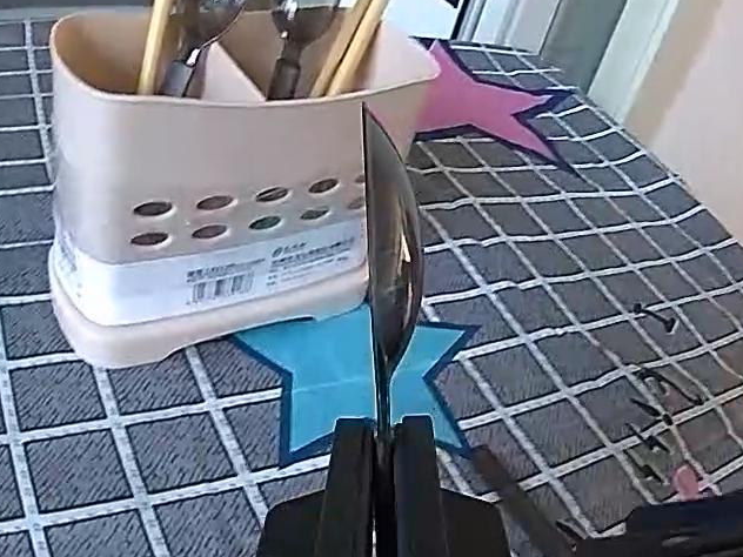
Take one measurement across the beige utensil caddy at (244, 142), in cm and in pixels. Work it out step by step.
Actual span ≈ 14.1 cm
Endpoints: (243, 329), (245, 16)
Span in pixels = √((245 − 243)² + (329 − 16)²) = 313 px
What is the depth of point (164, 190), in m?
0.255
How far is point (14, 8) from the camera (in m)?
1.742
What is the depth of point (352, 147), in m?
0.291
